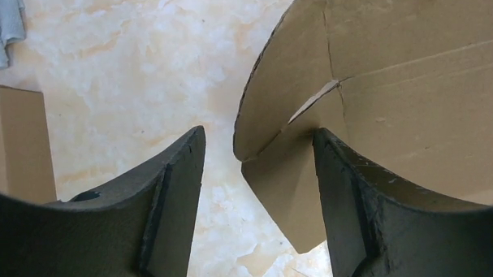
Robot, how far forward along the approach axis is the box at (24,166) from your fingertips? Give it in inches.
2.8 in

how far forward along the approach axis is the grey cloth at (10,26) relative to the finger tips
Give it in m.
0.217 m

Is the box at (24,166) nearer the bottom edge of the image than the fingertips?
yes

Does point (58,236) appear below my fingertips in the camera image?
yes

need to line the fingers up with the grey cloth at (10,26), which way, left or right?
left

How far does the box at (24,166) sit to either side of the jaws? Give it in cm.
left 24.7 cm

